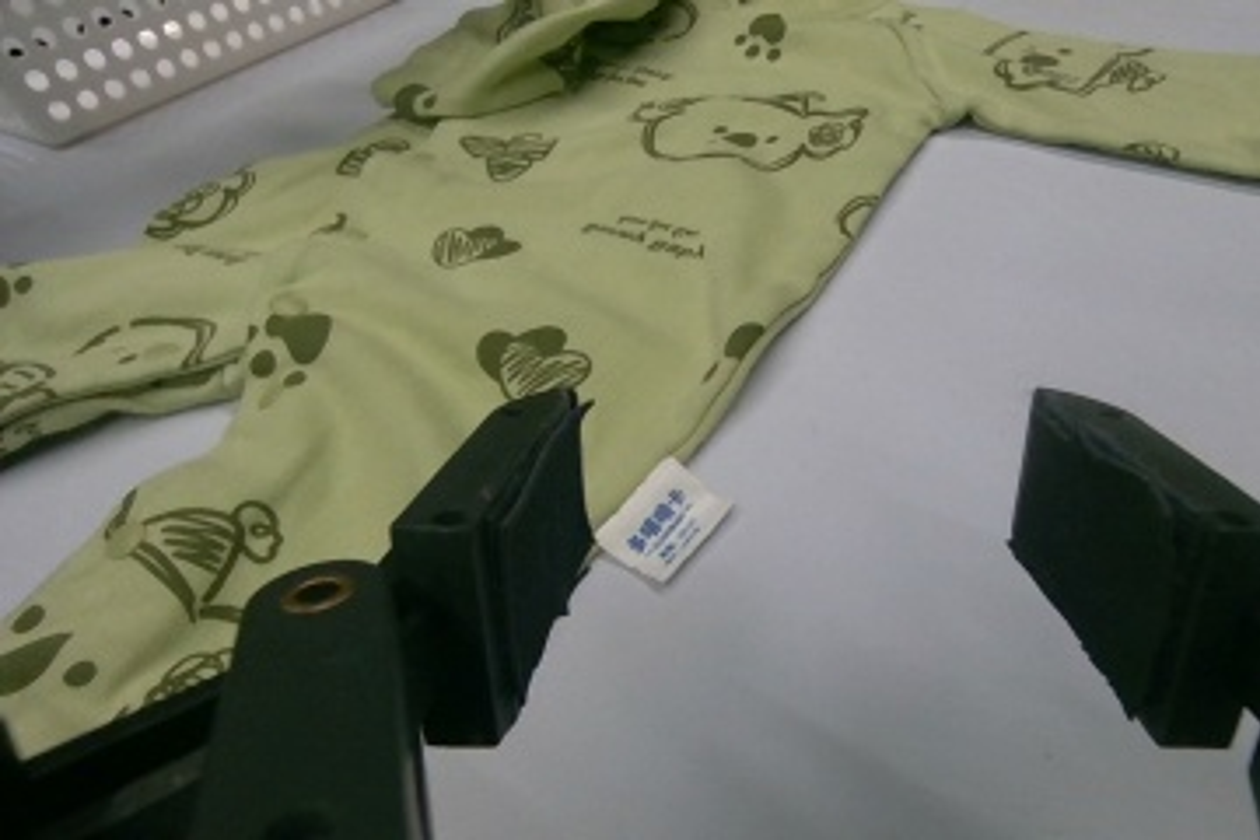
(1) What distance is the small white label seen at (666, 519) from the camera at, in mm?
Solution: ~167 millimeters
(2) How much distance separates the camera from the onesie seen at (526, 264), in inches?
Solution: ~9.7 inches
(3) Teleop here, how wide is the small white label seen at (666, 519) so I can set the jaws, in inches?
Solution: ~1.0 inches
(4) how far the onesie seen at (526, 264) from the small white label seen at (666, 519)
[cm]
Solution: ~12.0 centimeters
